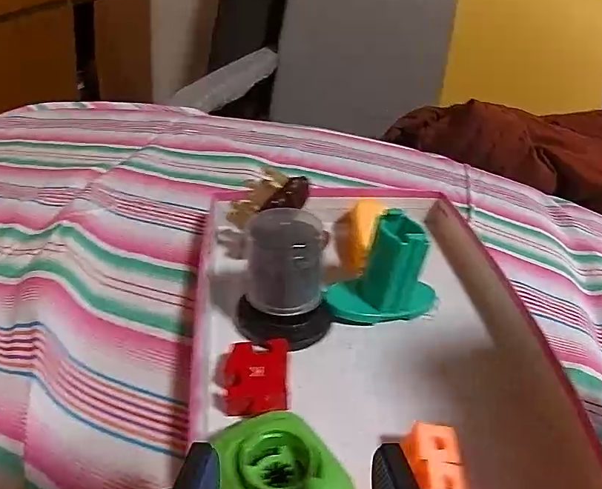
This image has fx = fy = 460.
Input: Guess how far the brown blanket seen at column 587, row 164 is from the lens.
Output: 47.4 centimetres
Input: Tell me which of the orange block seen at column 435, row 457 and the spot at column 397, row 269 is more distant from the lens.
Output: the spot at column 397, row 269
Input: Let me know the depth of the red block seen at column 253, row 376.
Output: 21.4 centimetres
Input: If I'm looking through this camera, how far away is the spot at column 392, row 397?
Output: 22.4 centimetres
Input: Relative to the camera, is the spot at column 59, row 84 farther off than the spot at column 316, row 367?
Output: yes
Input: how far away is the teal stand seen at column 391, row 275 from the camera in this shot
Output: 25.2 centimetres
